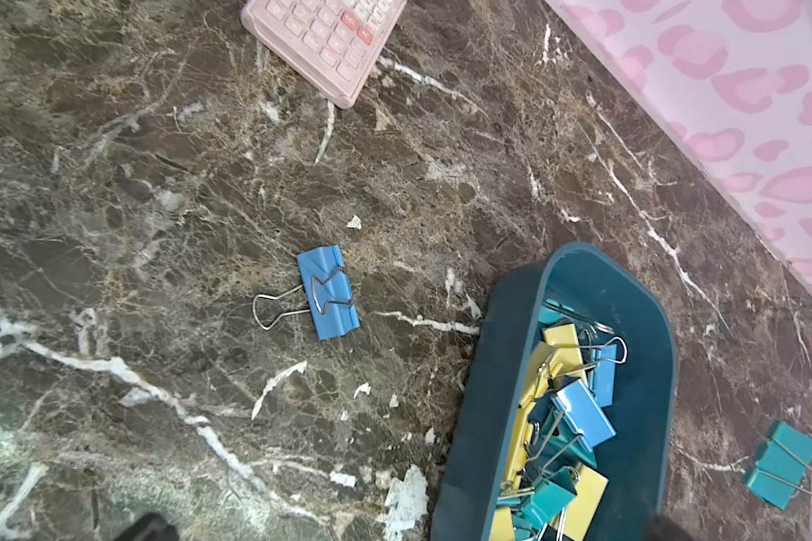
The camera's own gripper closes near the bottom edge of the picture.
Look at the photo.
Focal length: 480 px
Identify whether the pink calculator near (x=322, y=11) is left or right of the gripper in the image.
Left
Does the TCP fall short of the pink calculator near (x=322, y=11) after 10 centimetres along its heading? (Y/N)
Y
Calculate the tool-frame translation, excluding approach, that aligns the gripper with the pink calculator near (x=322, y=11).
Left by 5.1 centimetres and up by 8.8 centimetres
